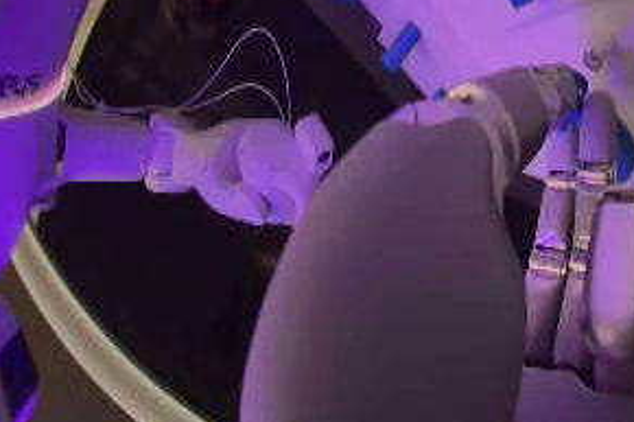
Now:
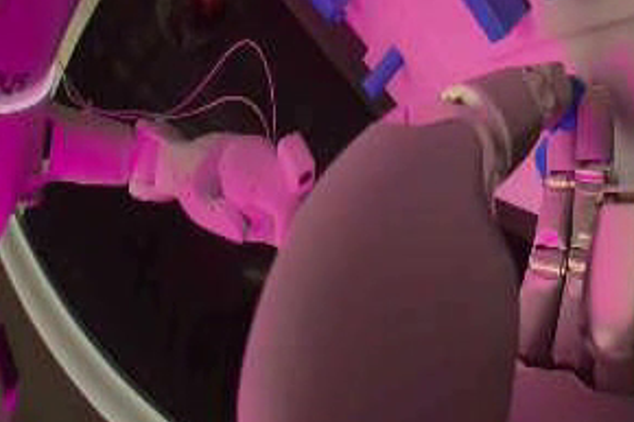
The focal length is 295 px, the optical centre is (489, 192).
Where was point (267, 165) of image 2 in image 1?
[286, 147]
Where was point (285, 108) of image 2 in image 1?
[299, 92]
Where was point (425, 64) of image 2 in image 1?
[443, 38]
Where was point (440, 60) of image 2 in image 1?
[459, 32]
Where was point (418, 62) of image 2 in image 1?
[436, 36]
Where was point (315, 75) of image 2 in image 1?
[328, 58]
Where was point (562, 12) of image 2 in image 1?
out of view
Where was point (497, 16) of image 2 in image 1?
out of view
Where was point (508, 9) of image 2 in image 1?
out of view
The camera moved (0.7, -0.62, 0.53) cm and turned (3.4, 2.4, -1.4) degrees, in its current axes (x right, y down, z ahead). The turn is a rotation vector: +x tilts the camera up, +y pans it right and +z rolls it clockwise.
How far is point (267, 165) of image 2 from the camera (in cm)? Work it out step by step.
In image 1: (286, 147)
Lens distortion: too large to triangulate
Depth by eye ≈ 30.0 cm
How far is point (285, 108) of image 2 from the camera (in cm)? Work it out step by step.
In image 1: (299, 92)
Lens distortion: too large to triangulate
Depth by eye ≈ 56.7 cm
